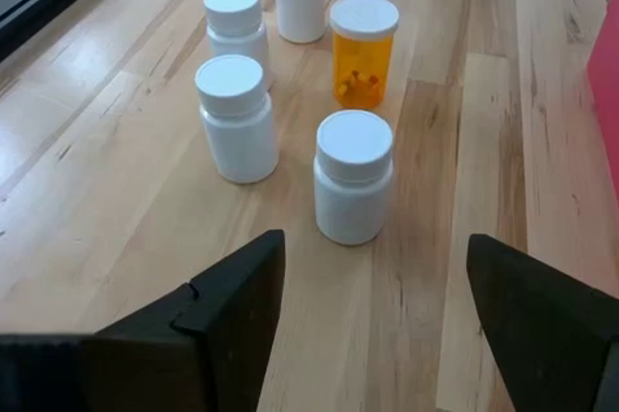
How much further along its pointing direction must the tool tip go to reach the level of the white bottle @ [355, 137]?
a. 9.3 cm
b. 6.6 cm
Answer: a
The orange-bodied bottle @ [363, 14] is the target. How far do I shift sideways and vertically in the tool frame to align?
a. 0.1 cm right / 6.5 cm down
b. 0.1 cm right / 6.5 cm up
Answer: b
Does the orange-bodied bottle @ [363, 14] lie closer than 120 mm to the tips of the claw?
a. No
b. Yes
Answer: a
